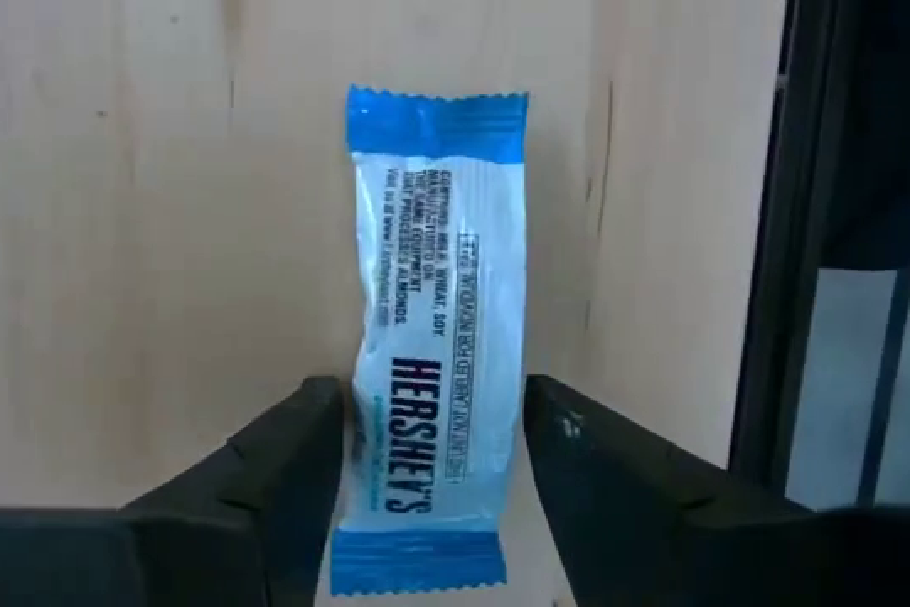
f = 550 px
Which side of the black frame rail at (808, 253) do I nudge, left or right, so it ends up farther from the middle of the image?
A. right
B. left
B
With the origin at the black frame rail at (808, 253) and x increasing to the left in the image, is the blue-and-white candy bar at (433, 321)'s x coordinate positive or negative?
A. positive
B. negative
A
